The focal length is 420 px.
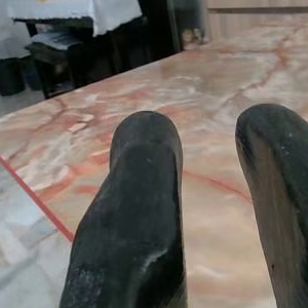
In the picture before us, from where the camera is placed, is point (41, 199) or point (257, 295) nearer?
point (257, 295)

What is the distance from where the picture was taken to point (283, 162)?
0.244ft

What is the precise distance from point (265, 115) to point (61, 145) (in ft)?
1.669

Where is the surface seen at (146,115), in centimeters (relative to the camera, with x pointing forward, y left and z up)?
(10.1, 0.2, 1.0)

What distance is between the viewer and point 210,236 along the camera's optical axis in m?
0.343

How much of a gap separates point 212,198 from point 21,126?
1.336 feet

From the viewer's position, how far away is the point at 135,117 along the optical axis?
10.1 centimetres

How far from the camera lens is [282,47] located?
2.693 ft

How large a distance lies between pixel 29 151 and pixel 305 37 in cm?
62.0

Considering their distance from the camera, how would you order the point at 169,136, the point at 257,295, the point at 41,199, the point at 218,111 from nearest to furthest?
the point at 169,136
the point at 257,295
the point at 41,199
the point at 218,111

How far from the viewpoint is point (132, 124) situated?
97 millimetres

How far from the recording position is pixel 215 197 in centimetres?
39.1

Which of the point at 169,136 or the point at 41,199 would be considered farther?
the point at 41,199

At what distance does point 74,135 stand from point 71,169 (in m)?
0.113

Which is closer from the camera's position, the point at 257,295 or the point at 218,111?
the point at 257,295

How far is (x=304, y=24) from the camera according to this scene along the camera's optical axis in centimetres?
97.0

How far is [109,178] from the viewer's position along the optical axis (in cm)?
7.8

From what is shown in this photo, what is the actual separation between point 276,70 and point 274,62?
0.052 metres

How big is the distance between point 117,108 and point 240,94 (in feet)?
0.651

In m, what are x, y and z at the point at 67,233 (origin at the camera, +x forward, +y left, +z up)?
(0.398, 0.082, -0.075)

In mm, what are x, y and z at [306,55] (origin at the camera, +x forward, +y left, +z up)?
(748, -282, 184)

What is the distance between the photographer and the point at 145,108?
0.650 metres

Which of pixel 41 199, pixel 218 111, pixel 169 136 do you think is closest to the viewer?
pixel 169 136
